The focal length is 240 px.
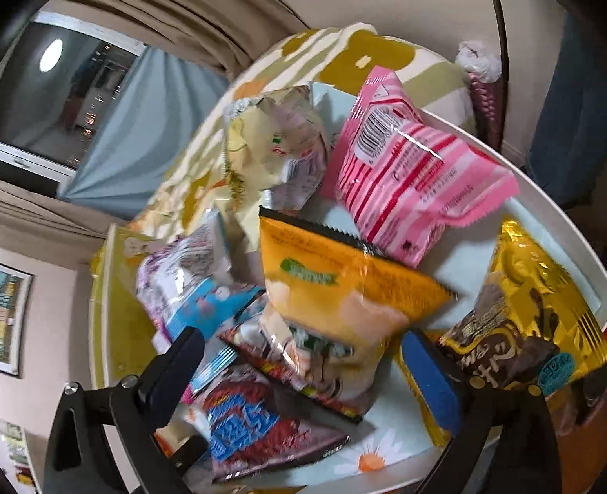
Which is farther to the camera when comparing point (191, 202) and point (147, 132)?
point (147, 132)

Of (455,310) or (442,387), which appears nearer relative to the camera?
(442,387)

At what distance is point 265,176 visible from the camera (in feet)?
0.51

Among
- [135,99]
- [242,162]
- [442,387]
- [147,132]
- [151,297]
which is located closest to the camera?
[442,387]

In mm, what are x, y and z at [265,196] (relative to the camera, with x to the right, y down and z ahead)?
(-27, -36, 167)

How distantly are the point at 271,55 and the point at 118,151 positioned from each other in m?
1.10

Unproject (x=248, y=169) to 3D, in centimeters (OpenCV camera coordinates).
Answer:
(-3.7, -5.2, 15.4)

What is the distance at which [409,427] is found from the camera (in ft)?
0.37

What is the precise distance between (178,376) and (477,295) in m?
0.16

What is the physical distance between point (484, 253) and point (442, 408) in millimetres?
98

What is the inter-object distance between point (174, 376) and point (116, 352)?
0.25 m

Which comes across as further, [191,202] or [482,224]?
[191,202]

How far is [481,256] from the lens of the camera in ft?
0.38

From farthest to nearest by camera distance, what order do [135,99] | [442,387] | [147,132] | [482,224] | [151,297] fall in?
[147,132] > [135,99] > [151,297] > [482,224] > [442,387]

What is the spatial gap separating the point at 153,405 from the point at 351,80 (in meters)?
0.66

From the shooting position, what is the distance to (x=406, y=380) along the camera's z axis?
0.12 m

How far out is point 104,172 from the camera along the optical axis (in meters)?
1.13

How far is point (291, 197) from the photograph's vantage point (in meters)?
0.17

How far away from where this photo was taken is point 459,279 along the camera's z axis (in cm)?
12.2

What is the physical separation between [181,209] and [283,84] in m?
0.61

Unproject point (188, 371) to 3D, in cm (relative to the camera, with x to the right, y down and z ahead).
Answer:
(-4.7, 4.9, 7.9)

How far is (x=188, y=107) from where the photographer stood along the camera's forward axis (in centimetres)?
119.8

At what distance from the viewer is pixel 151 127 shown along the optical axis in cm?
115.1
